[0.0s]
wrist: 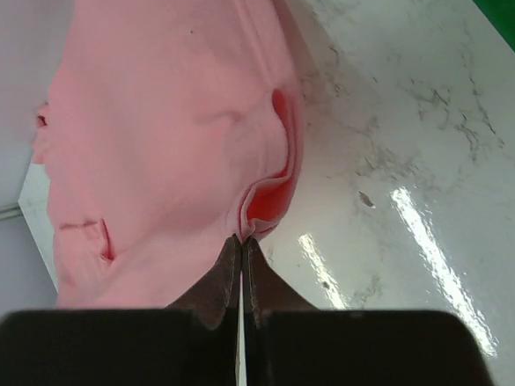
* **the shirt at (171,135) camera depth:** 30.8 centimetres
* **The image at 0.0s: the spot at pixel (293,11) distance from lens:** 22.9 centimetres
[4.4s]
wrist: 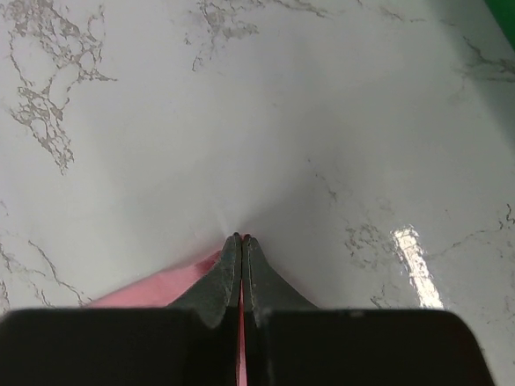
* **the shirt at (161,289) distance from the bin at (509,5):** 17.5 centimetres
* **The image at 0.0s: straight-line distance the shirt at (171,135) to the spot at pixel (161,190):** 6.4 centimetres
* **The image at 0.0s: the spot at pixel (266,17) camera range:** 22.5 centimetres
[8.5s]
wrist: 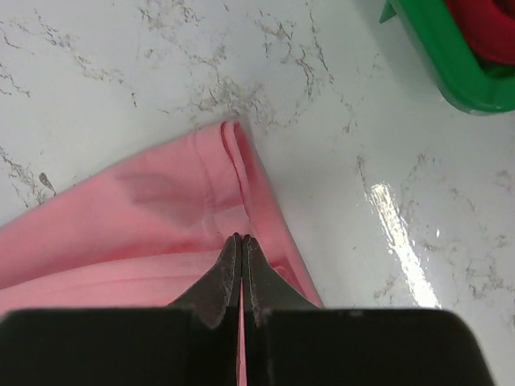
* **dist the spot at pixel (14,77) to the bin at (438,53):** 26.6 centimetres
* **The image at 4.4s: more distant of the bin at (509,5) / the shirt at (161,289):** The shirt
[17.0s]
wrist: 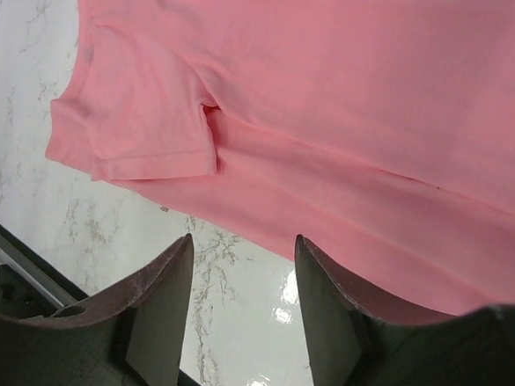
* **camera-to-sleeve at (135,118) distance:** 35.3 centimetres
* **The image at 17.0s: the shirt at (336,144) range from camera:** 25.4 centimetres
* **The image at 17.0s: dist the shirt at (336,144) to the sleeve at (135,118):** 21.3 centimetres
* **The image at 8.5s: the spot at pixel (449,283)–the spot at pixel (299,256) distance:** 8.3 centimetres
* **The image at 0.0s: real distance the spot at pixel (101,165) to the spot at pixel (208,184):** 20.7 centimetres
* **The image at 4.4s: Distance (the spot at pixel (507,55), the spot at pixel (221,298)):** 13.0 centimetres
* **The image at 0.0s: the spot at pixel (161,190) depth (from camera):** 34.4 centimetres
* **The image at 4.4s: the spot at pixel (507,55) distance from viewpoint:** 12.5 centimetres
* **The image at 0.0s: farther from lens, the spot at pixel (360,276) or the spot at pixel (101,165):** The spot at pixel (101,165)
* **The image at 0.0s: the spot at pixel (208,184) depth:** 29.0 centimetres
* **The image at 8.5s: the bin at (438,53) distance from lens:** 12.3 centimetres
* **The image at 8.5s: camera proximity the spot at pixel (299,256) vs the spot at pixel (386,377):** The spot at pixel (386,377)
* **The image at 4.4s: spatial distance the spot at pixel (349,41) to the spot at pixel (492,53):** 5.1 centimetres
